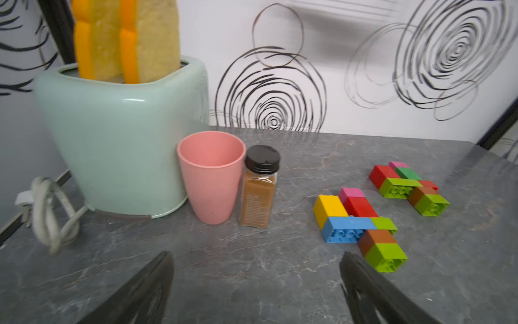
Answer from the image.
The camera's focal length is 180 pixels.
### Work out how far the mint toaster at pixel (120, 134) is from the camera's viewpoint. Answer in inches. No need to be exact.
7 inches

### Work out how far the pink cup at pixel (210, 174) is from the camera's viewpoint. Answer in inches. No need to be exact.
8 inches

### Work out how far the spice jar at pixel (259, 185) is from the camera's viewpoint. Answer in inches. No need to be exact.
8 inches

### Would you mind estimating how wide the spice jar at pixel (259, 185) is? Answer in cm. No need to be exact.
4 centimetres

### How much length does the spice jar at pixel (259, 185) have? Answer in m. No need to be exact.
0.11 metres

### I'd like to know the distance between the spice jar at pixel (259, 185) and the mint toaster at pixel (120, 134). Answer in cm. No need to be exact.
15 centimetres

